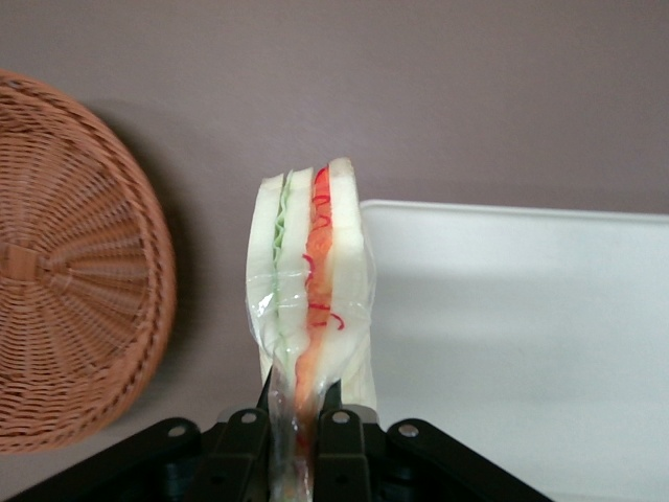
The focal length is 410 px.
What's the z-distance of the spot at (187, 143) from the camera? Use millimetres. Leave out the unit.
337
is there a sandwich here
yes
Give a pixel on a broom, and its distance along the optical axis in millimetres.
broom not visible
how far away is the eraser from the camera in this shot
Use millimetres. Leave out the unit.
not in this picture
